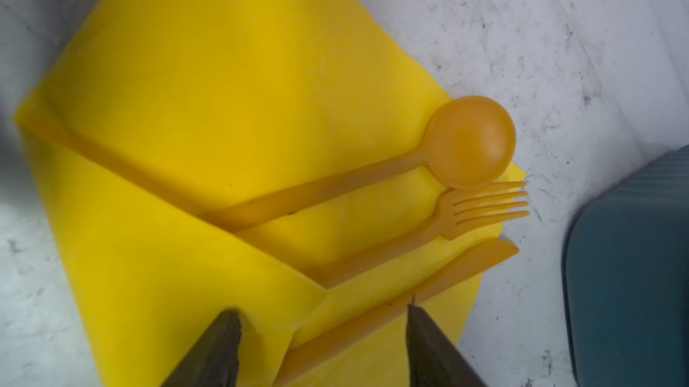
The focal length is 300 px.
Input: If the orange spoon at (470, 141) must leave the photo by the nearest side, which way does it travel, right or left?
Output: right
Input: Which direction, right or left, would the orange spoon at (470, 141) travel in this view if relocated farther from the gripper on the same side?
Output: right
Input: If you swept your gaze across the photo from one side edge to the other, which edge, right or left, should you start from to reach the paper napkin at (221, 82) as late as possible?
Output: right
